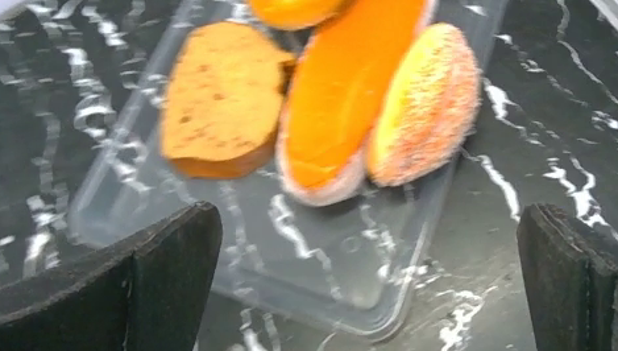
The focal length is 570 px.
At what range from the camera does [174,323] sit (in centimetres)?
12.5

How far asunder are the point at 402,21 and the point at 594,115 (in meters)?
0.155

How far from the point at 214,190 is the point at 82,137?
0.397 ft

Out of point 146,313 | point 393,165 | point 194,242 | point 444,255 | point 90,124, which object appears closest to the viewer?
point 146,313

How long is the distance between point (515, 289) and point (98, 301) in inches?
12.60

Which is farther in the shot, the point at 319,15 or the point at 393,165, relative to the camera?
the point at 319,15

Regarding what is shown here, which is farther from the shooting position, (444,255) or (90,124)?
(90,124)

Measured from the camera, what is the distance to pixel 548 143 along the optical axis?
386 millimetres

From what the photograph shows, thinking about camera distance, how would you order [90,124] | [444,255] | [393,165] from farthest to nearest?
[90,124] > [444,255] > [393,165]

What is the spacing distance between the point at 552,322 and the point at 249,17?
40.5 cm

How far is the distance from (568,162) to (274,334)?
0.232 metres

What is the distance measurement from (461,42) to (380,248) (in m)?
0.149

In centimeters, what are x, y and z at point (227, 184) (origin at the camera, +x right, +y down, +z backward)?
(-5.7, 0.6, -43.3)

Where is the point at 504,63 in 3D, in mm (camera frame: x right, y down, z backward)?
(148, -84, -414)

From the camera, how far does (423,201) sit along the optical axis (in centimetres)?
39.4

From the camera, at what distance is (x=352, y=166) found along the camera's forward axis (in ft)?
1.219

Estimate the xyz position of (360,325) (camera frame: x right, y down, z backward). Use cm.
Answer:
(3.5, 9.8, -37.8)

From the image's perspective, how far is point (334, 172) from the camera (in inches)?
14.43

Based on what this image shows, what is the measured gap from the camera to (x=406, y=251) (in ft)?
1.268

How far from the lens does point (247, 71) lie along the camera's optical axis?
0.429 m

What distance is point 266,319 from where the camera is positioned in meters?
0.394

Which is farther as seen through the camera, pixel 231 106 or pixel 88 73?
pixel 88 73

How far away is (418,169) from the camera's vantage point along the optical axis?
0.355 m
